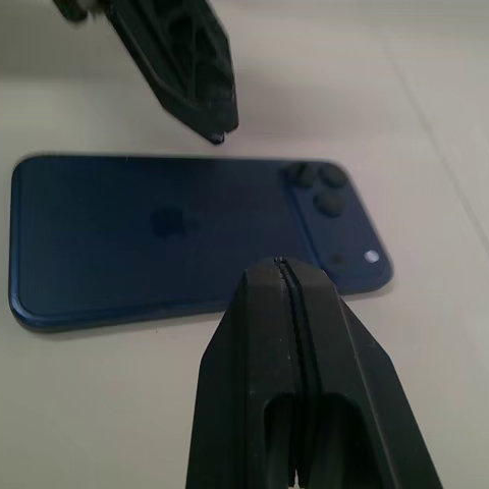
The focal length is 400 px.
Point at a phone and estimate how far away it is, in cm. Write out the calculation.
Location: (187, 229)
Edge pixels: (10, 243), (380, 243)
Size in the image = 380 - 10 = 370 px
True size ~ 16.3 cm
Depth = focal length * true size / size in the image = 400 * 16.3 / 370 = 17.6 cm
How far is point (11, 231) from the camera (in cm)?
14.8
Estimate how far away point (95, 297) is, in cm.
14.4
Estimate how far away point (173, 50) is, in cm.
14.6
